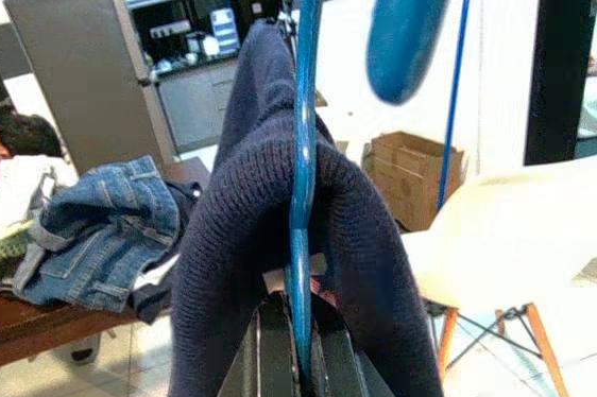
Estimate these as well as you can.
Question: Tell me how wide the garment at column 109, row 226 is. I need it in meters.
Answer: 0.185 m

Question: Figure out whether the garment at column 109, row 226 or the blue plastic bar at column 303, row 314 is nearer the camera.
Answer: the blue plastic bar

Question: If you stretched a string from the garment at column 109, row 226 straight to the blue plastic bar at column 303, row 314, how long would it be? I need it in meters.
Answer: 0.690 m

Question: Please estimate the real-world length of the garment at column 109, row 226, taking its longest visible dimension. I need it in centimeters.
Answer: 29.3 cm

